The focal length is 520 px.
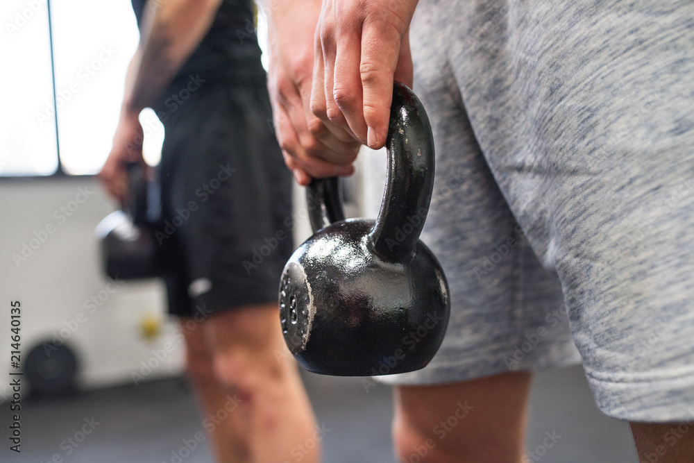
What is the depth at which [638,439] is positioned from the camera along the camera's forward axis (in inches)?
15.0

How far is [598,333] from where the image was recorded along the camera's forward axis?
39cm

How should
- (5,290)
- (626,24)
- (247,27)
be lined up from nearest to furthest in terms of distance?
(626,24) → (247,27) → (5,290)

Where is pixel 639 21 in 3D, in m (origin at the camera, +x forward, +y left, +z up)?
(0.35, -0.20, 0.14)

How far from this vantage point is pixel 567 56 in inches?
15.6

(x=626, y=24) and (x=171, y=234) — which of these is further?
(x=171, y=234)

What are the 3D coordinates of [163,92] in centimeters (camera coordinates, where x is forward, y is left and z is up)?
(109, 38, 29)

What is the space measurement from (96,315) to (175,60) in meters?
1.93

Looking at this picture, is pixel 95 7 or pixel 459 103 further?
pixel 95 7

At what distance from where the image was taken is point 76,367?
248 centimetres

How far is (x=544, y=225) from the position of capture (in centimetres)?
46

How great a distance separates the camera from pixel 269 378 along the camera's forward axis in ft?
3.20

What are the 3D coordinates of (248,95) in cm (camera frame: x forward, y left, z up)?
(105, 20, 27)

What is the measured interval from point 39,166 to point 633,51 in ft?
9.01

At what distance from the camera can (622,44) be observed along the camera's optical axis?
362 millimetres

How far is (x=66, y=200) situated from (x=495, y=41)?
2548mm

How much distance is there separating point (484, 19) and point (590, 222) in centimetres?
24

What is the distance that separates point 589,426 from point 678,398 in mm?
1918

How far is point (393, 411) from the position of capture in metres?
2.23

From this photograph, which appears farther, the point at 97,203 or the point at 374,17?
the point at 97,203

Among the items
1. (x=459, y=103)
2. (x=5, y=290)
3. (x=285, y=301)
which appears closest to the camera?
(x=285, y=301)

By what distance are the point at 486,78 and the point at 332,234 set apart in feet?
0.73

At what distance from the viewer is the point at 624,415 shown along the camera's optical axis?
0.36 metres
